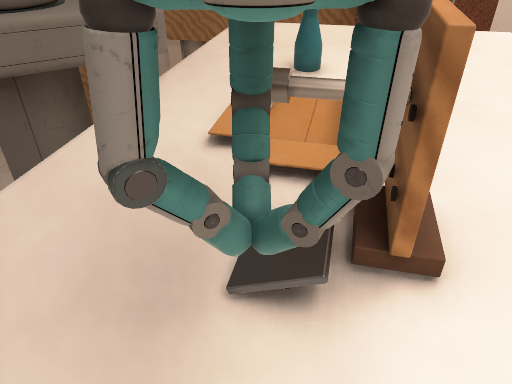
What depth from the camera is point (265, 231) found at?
7.70 inches

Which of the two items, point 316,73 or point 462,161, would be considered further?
point 316,73

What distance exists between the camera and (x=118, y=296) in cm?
30.8

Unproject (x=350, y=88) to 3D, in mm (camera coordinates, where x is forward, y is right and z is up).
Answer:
(142, 34, 37)

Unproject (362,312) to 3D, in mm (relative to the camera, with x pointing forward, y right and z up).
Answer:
(294, 79, -89)

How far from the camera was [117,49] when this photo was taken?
124 mm

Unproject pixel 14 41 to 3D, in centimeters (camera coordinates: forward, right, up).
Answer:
(55.8, -34.0, 21.2)

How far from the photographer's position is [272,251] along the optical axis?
20.2 cm

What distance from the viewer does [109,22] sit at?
0.121 m

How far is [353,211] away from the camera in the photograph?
39.8 cm

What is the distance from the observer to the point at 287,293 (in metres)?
0.310

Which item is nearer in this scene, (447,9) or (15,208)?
(447,9)

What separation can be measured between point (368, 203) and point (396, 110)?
0.238 m

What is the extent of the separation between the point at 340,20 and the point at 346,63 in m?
1.030

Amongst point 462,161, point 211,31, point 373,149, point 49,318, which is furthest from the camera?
point 211,31

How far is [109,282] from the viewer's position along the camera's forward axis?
320 mm

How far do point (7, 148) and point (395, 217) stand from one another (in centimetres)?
70.0

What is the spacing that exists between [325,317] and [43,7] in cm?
61.7

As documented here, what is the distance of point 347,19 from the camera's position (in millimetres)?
1716

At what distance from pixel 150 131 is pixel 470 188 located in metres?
0.397

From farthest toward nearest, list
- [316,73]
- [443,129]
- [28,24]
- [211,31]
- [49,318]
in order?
1. [211,31]
2. [316,73]
3. [28,24]
4. [49,318]
5. [443,129]

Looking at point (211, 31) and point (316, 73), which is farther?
point (211, 31)

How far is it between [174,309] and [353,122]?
213 mm
